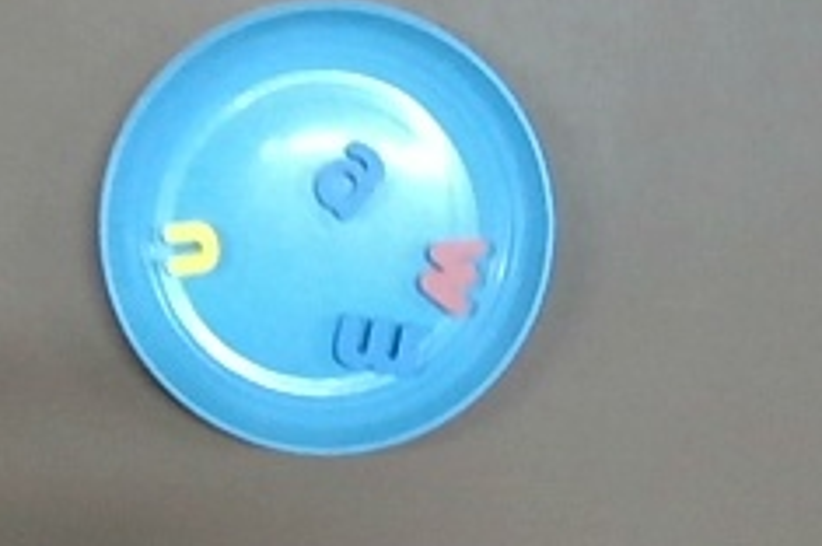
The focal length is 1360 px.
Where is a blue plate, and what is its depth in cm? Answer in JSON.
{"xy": [327, 232], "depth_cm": 60.8}
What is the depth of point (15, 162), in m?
0.616
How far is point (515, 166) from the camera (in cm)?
59.4
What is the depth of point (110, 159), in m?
0.590
